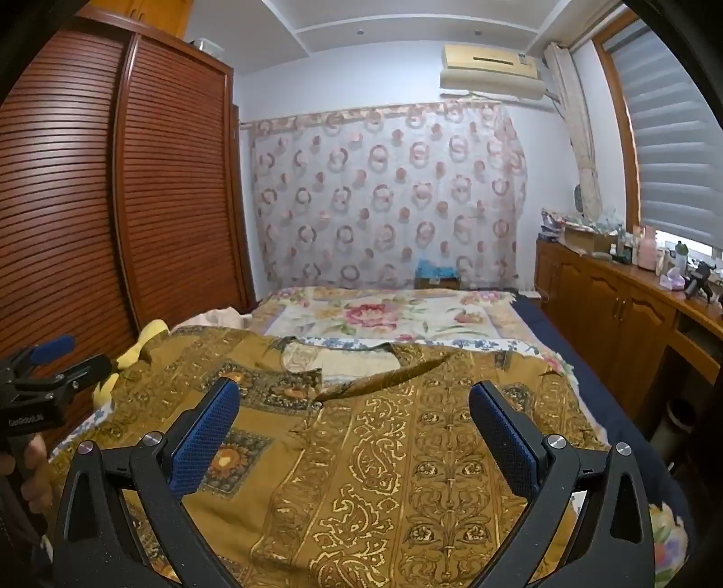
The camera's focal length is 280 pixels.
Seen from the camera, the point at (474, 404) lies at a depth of 9 centimeters.
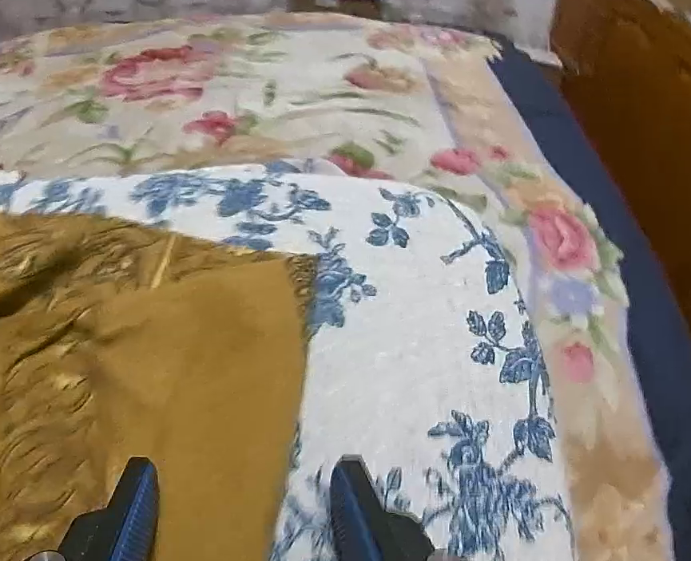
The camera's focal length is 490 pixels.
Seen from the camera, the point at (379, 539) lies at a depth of 8 centimeters.
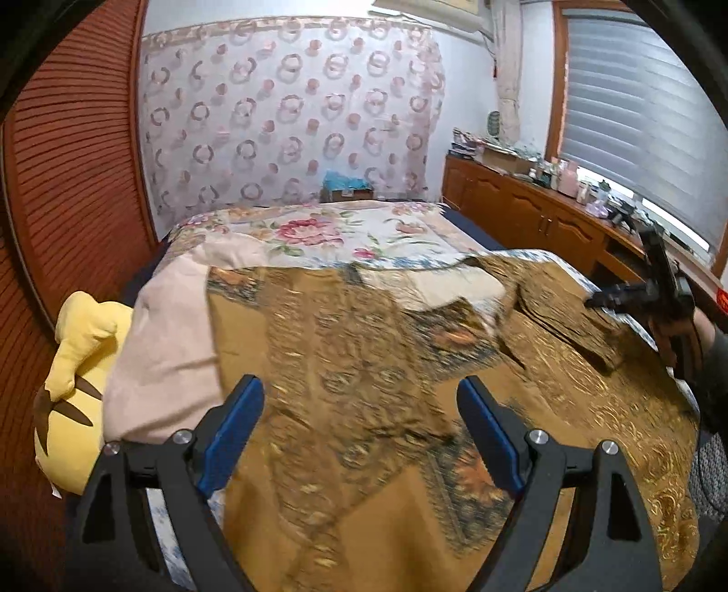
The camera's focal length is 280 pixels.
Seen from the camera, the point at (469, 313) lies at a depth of 29 centimeters.
